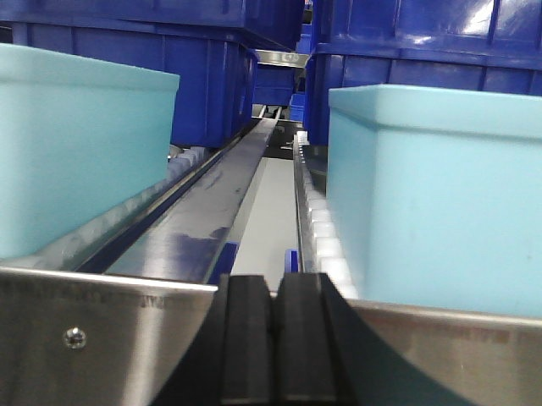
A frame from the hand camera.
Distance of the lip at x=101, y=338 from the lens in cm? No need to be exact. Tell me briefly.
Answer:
I'd estimate 19cm.
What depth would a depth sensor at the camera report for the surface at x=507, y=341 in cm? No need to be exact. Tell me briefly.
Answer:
I'd estimate 19cm.
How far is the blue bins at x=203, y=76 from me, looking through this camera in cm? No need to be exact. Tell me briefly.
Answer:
I'd estimate 61cm.
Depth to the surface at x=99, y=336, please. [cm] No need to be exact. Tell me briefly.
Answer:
That's 19cm.
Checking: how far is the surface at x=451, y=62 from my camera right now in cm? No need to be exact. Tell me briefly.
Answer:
60cm from the camera.
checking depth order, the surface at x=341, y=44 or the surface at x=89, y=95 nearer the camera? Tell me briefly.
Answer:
It looks like the surface at x=89, y=95 is nearer.
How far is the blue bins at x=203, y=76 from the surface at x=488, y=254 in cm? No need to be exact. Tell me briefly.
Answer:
That's roughly 50cm.
